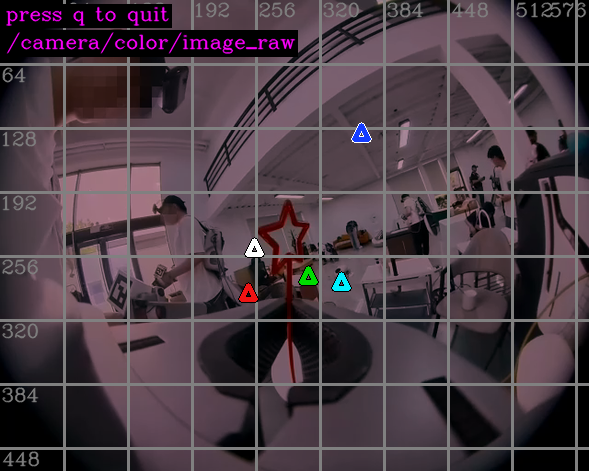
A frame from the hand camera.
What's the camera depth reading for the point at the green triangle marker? Roughly 2.25 m.
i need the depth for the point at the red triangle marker Depth: 1.71 m.
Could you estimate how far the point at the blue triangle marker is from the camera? About 2.17 m.
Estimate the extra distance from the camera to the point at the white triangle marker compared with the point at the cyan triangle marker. Roughly 1.53 m.
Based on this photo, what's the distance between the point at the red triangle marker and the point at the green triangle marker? They're about 1.03 m apart.
